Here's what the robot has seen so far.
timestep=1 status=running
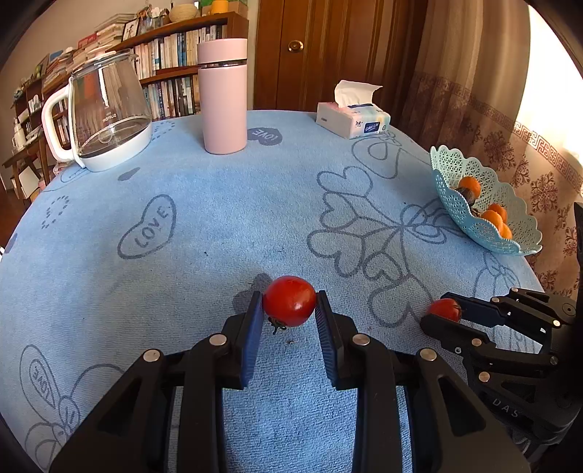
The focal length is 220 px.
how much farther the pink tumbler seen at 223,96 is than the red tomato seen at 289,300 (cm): 11.9
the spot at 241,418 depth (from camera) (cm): 9.5
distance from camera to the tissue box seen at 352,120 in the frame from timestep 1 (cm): 33.1
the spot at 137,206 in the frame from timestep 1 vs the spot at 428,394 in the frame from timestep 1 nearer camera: spot at 428,394 in the frame from timestep 1
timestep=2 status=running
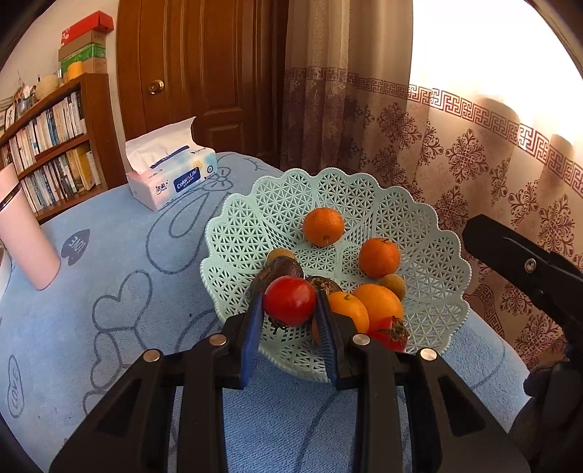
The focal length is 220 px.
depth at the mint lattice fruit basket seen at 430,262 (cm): 18.1
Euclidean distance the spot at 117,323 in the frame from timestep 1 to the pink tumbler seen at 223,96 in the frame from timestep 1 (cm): 26.6
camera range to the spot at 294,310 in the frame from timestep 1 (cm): 10.9
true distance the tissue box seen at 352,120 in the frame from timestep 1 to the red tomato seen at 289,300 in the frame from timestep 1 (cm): 33.9
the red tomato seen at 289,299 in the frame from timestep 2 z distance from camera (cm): 11.0
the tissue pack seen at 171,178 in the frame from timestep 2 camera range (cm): 27.2
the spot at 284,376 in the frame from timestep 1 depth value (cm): 11.6
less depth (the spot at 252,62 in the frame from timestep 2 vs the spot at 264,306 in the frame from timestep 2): spot at 264,306 in the frame from timestep 2
